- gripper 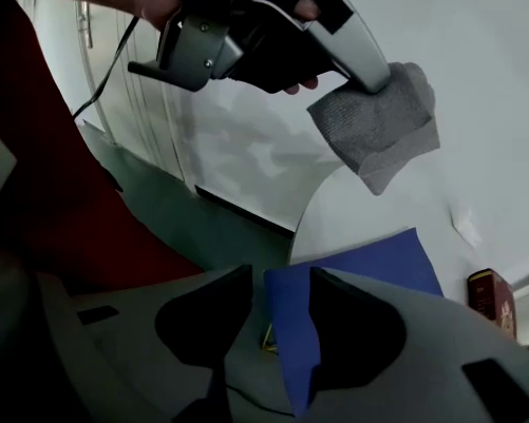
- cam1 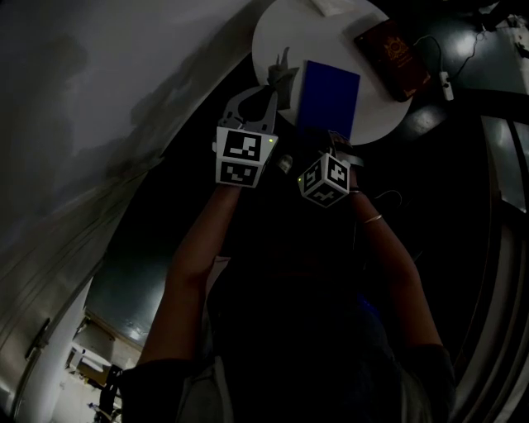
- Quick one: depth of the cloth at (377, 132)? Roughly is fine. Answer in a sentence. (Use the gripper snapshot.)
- The cloth at (377, 132) is at a depth of 11 centimetres.
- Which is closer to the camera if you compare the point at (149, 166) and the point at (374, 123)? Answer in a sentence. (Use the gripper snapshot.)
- Of the two, the point at (149, 166) and the point at (374, 123), the one nearest the camera is the point at (374, 123).
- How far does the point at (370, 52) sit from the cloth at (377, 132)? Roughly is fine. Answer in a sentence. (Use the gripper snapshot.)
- The cloth at (377, 132) and the point at (370, 52) are 7 centimetres apart.
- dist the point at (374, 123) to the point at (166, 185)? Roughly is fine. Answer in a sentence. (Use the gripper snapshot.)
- Taking depth into account, the point at (374, 123) and the point at (166, 185) are 105 centimetres apart.
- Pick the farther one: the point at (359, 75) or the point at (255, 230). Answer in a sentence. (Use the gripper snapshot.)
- Between the point at (359, 75) and the point at (255, 230), the more distant from the lens is the point at (255, 230).
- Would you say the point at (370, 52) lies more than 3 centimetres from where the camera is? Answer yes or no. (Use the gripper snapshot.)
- Yes.
